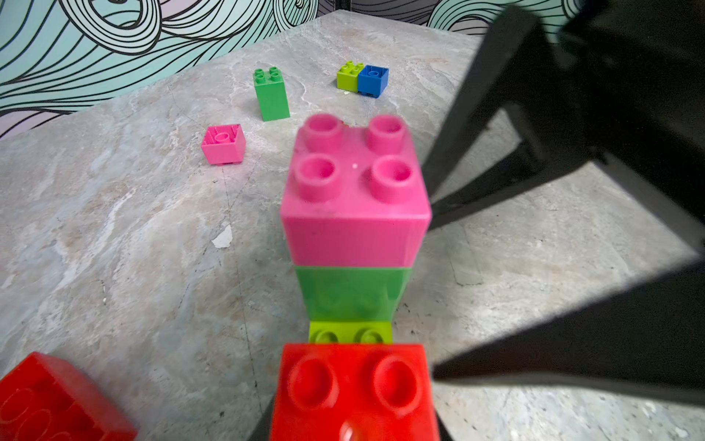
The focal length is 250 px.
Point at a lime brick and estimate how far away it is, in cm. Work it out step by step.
Location: (349, 72)
Edge pixels: (345, 89), (352, 62)
Span in the image = sqrt((352 - 345)^2 + (89 - 62)^2) = 28 px
Actual span ≈ 3.7 cm
Depth = focal length * actual span / span in the image = 250 * 3.7 / 28 = 33.0 cm
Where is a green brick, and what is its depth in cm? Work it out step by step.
Location: (270, 89)
Edge pixels: (257, 96), (285, 91)
Span in the image = sqrt((285 - 257)^2 + (96 - 91)^2) = 28 px
Actual span ≈ 3.2 cm
Depth = focal length * actual span / span in the image = 250 * 3.2 / 28 = 28.6 cm
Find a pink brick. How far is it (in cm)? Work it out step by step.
Location: (356, 207)
Edge pixels: (285, 189), (426, 192)
Span in the image = sqrt((426 - 285)^2 + (192 - 189)^2) = 141 px
Actual span ≈ 3.0 cm
Depth = focal length * actual span / span in the image = 250 * 3.0 / 141 = 5.3 cm
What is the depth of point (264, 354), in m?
0.142
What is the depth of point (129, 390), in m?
0.131
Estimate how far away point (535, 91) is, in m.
0.081
